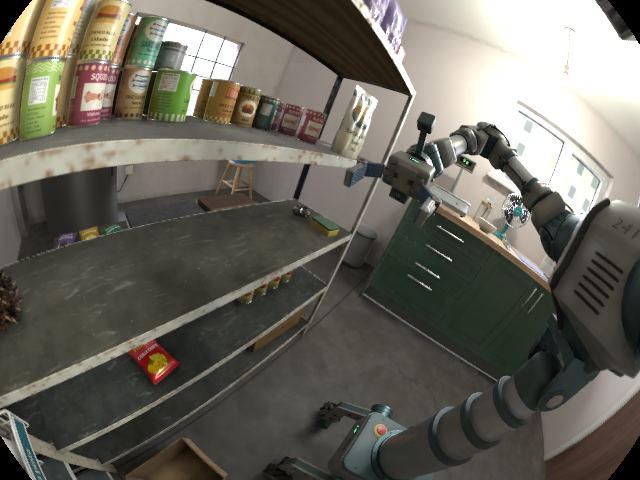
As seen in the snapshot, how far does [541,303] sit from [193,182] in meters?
3.359

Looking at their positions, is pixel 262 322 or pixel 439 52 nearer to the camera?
pixel 262 322

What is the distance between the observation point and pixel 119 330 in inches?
9.69

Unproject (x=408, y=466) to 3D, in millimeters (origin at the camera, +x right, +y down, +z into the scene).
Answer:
(214, 547, 316)

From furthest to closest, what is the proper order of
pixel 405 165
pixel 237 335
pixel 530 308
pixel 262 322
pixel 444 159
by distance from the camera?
1. pixel 530 308
2. pixel 262 322
3. pixel 237 335
4. pixel 444 159
5. pixel 405 165

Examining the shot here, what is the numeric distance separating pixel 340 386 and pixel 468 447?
2.856ft

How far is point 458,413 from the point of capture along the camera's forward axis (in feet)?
0.996

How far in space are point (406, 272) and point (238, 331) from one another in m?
1.196

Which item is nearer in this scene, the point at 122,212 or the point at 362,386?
the point at 362,386

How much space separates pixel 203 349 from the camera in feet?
1.819

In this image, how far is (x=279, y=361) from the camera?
1.032m

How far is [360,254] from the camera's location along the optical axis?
6.558ft

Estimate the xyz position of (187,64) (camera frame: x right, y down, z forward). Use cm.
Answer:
(-227.1, -300.8, 256.5)

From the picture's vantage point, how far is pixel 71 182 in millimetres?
745

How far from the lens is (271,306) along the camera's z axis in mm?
814

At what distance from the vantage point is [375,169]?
32.5cm

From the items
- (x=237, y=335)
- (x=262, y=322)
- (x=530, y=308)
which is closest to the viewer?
(x=237, y=335)

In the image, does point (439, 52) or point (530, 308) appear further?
point (439, 52)

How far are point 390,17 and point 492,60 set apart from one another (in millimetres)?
1810

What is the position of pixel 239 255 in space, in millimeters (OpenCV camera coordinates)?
(-203, 39, 545)

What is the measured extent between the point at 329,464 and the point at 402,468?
23.1cm

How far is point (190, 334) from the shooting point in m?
0.576

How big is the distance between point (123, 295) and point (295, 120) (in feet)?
1.846
